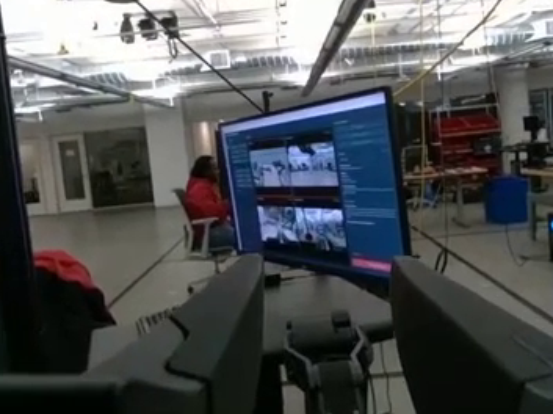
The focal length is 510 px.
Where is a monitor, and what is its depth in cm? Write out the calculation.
Position in the image: (312, 165)
Edges: (304, 105), (328, 272)
Span in the image = √((328 − 304)² + (272 − 105)²) = 169 px
True span ≈ 41.5 cm
Depth = focal length × true span ÷ span in the image = 510 × 41.5 ÷ 169 = 125.2 cm
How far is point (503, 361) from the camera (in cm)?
6.2
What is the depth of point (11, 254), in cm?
62.6
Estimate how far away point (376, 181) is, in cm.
108.8
